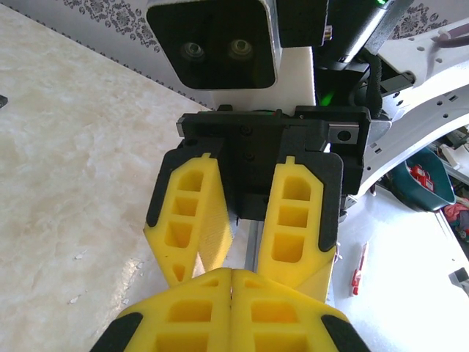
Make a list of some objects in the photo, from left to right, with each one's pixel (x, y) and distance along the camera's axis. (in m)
1. red and white pen: [357, 276], 0.518 m
2. teal plastic bin: [403, 185], 0.771 m

